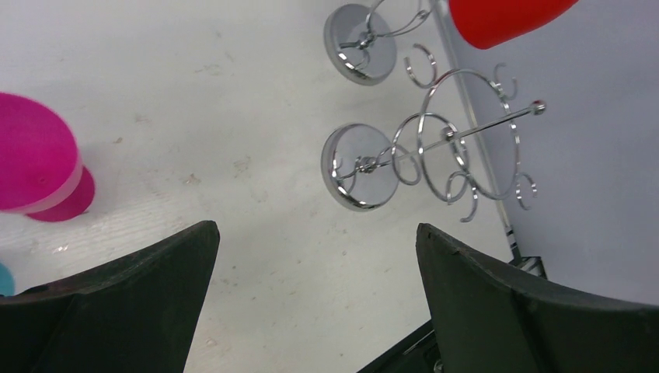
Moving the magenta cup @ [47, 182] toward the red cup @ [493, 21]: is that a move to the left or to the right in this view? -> right
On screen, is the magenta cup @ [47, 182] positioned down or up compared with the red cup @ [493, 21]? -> down
